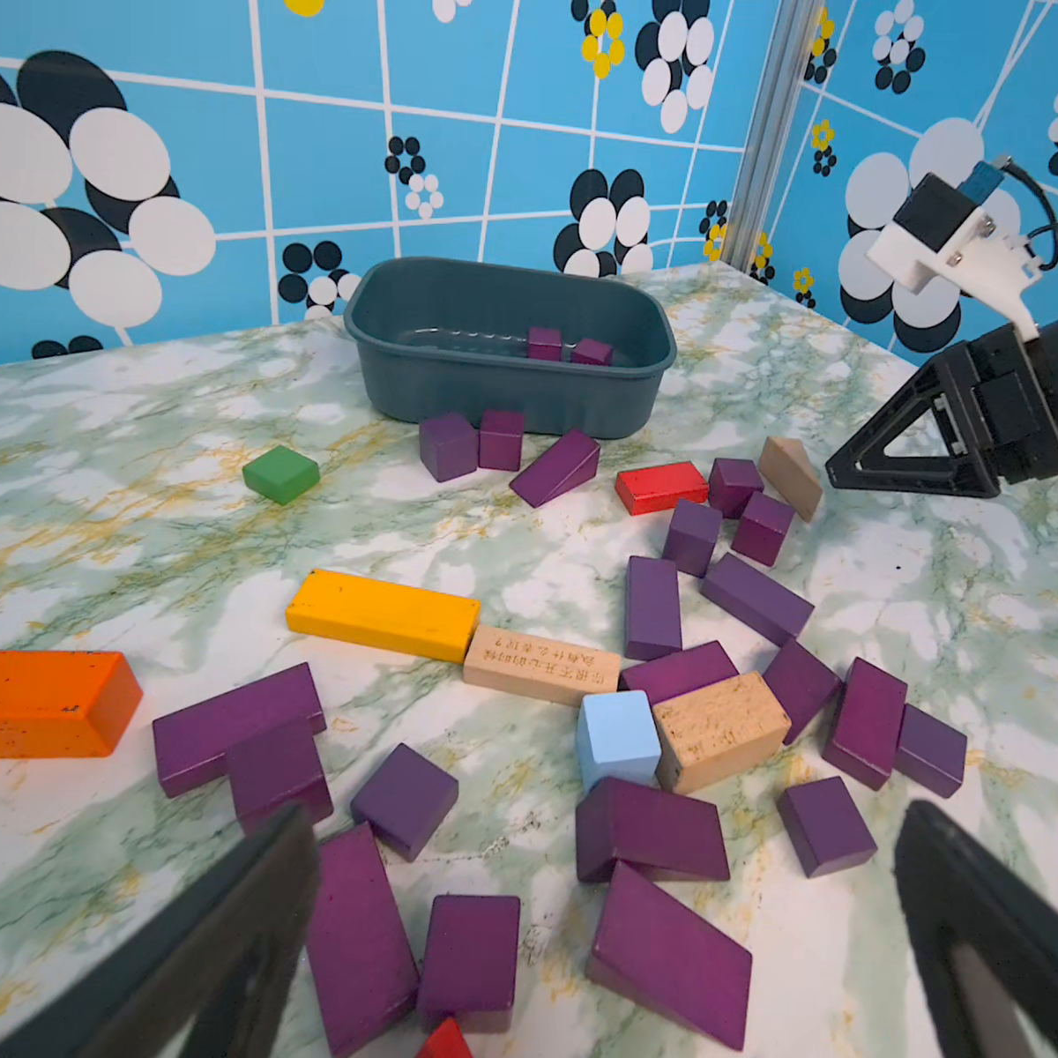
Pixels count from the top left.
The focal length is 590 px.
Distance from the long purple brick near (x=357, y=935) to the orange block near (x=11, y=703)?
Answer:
It's about 15.8 centimeters.
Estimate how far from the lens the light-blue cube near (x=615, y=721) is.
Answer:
Somewhere near 25.9 centimeters.
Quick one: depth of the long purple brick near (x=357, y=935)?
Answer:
The camera is 20.2 centimeters from the long purple brick near (x=357, y=935).
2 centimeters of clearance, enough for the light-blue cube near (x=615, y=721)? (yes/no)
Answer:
no
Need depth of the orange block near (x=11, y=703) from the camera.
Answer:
It's about 22.5 centimeters away.
